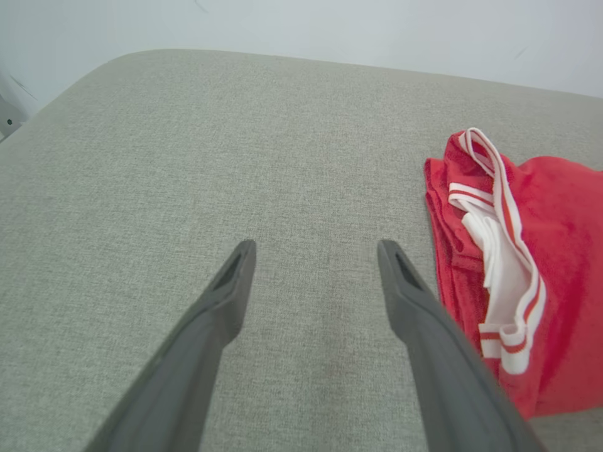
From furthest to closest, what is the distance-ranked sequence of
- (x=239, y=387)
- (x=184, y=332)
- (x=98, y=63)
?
1. (x=98, y=63)
2. (x=239, y=387)
3. (x=184, y=332)

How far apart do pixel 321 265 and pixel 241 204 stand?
70 millimetres

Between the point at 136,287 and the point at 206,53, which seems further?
the point at 206,53

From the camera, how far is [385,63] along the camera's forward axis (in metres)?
0.537

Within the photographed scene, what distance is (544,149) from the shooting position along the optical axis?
0.257 m

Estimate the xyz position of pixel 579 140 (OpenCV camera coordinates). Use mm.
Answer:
(264, -81, 272)

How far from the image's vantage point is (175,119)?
0.274m

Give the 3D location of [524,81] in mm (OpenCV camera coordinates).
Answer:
(410, -266, 531)

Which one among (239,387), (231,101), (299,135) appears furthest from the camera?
(231,101)

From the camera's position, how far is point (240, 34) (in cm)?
53.0

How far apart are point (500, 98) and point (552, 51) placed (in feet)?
1.011

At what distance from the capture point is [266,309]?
6.70 inches

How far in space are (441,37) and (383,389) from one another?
0.566 meters

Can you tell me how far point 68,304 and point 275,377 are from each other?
0.122 m

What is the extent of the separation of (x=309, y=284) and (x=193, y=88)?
0.823 ft

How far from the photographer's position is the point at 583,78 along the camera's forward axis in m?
0.511

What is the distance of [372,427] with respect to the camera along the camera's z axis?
0.141 metres

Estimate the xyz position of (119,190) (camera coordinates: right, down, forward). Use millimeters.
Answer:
(-129, -25, 219)

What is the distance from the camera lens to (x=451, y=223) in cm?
18.4

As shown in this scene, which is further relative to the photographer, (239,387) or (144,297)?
(144,297)

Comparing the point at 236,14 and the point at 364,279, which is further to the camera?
the point at 236,14

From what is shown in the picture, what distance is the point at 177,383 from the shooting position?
0.062 m

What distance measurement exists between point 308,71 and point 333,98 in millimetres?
74
